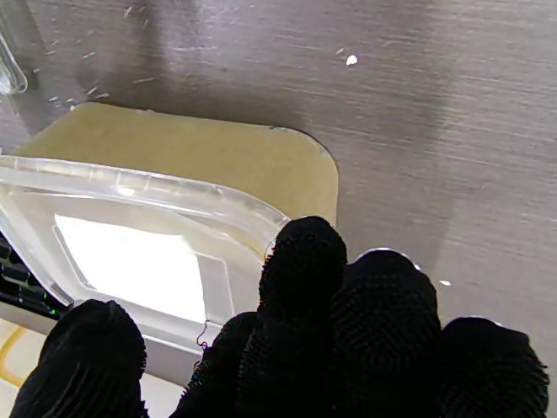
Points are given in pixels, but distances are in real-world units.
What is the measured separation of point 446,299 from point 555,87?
0.125 metres

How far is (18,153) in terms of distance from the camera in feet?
0.625

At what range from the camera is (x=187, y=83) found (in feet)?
0.667

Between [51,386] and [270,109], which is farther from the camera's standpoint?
[270,109]

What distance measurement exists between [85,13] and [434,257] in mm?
191

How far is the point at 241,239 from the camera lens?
0.166 m

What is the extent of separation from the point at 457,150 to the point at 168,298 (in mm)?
142

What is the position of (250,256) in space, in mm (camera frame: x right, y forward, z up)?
(-11, 171, -18)

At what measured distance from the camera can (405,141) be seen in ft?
0.613

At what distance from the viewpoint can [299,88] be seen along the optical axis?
186mm

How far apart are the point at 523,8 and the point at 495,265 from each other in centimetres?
11.6

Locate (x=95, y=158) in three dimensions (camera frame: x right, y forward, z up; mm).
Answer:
(-75, 186, 21)

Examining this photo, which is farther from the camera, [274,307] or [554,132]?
[554,132]

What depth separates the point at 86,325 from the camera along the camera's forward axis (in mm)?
103

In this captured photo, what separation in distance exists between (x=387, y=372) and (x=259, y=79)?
0.427ft

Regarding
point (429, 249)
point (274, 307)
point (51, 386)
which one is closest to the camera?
point (51, 386)

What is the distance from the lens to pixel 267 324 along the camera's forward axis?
0.352 ft

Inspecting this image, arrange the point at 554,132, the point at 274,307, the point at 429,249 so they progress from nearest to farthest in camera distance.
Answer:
the point at 274,307 → the point at 554,132 → the point at 429,249

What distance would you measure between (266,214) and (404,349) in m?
0.073

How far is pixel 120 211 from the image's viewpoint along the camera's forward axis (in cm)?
18.3

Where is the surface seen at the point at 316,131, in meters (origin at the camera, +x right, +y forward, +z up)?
(0.016, 0.198, 0.032)

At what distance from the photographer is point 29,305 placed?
37.8 centimetres

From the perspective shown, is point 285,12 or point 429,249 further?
point 429,249
